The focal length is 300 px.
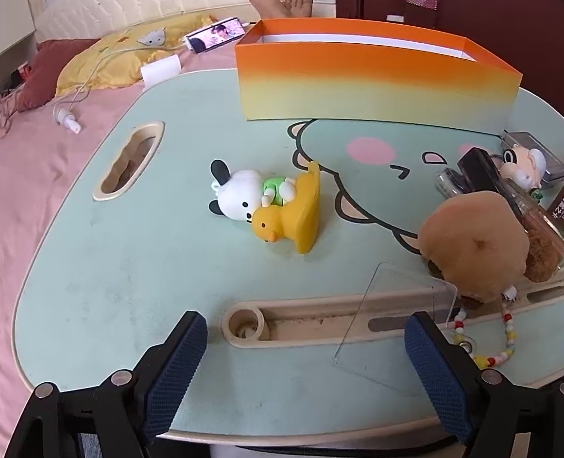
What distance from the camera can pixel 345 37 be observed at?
27.0 cm

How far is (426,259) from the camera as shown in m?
0.13

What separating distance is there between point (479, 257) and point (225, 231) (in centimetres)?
12.6

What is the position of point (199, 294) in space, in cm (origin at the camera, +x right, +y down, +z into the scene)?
(-3.9, 3.0, 13.5)

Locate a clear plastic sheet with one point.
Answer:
(393, 330)

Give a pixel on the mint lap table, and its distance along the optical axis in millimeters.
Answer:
[150,252], 153 millimeters

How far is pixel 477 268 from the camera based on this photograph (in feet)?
0.34

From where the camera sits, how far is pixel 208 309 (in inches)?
5.08

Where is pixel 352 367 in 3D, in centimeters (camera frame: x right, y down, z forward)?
(2.7, 5.5, 10.7)

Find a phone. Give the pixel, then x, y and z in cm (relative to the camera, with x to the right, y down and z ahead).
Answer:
(213, 38), at (-19.9, -53.3, 70.2)

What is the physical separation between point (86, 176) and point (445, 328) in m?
0.27

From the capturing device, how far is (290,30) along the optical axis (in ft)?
0.88

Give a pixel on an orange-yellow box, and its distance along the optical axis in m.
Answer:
(374, 77), 0.193 m

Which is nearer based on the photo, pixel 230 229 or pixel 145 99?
pixel 230 229

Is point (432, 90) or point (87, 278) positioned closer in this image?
point (87, 278)

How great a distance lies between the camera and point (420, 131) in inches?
8.49

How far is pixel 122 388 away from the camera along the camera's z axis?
0.212ft

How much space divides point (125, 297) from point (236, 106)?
0.642ft

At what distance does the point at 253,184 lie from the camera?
0.14 m

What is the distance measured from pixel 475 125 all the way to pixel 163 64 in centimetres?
67.1

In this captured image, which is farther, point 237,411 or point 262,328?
point 262,328

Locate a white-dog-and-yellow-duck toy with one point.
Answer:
[277,208]
